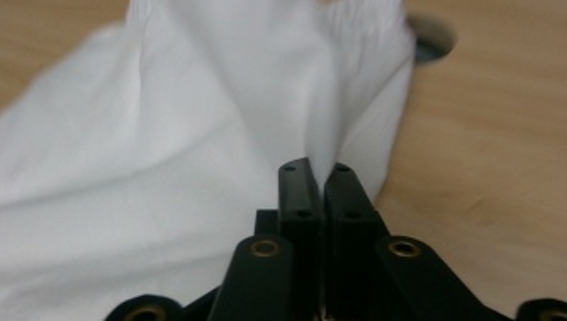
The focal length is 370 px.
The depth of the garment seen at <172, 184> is 17.5 cm.
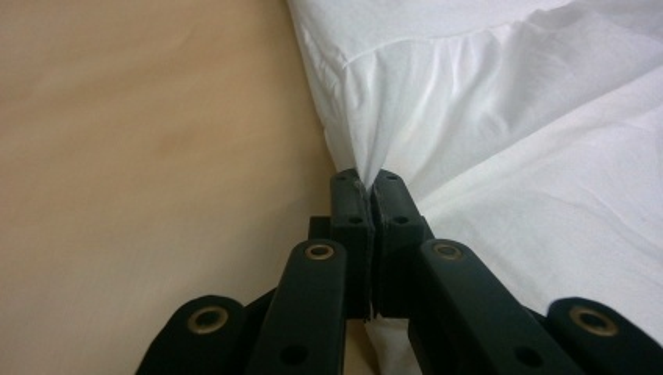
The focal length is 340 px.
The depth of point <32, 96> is 14.1 cm.
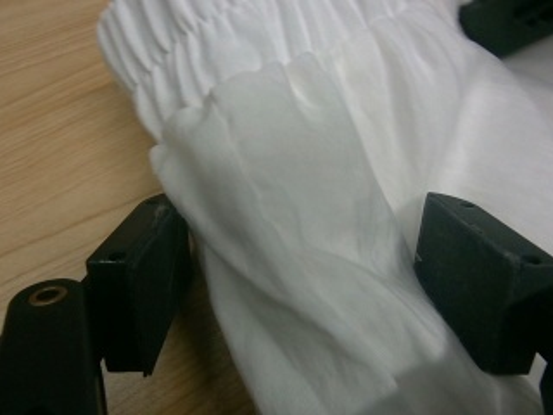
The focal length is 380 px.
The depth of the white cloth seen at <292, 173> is 10.7 cm.
